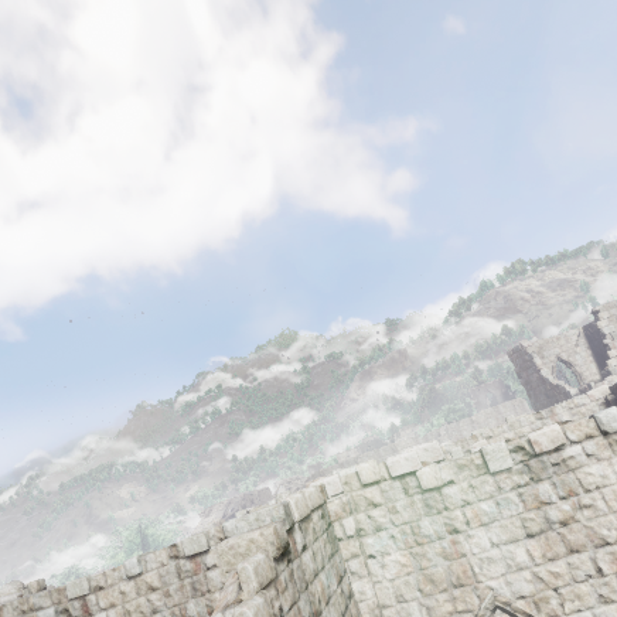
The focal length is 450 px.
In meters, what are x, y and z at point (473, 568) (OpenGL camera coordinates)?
(2.90, -4.61, -7.39)

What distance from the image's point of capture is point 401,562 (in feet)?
25.3

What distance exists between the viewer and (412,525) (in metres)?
7.86

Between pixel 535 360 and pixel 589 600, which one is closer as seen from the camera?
pixel 589 600

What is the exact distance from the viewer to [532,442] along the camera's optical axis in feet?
25.4

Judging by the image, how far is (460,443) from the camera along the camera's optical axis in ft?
55.1

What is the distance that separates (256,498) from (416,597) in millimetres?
67304

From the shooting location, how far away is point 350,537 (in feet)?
25.5

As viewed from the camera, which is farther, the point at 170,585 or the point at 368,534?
the point at 170,585

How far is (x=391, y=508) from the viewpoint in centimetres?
807

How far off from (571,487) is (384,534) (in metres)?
3.36

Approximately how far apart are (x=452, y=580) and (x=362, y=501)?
2033 millimetres

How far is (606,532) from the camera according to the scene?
707cm

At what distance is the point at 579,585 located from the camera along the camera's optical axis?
6948 millimetres

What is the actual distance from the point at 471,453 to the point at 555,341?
25431mm

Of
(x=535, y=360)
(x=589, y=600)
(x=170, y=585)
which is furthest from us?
(x=535, y=360)

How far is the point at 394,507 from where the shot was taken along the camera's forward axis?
317 inches

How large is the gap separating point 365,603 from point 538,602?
290 centimetres

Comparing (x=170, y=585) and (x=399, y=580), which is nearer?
(x=399, y=580)

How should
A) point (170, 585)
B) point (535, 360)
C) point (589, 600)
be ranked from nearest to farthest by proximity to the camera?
1. point (589, 600)
2. point (170, 585)
3. point (535, 360)

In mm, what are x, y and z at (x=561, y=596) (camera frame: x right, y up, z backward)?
(4230, -4855, -6965)

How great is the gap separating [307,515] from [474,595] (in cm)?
336

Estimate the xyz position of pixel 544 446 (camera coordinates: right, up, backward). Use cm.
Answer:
(415, -249, -767)
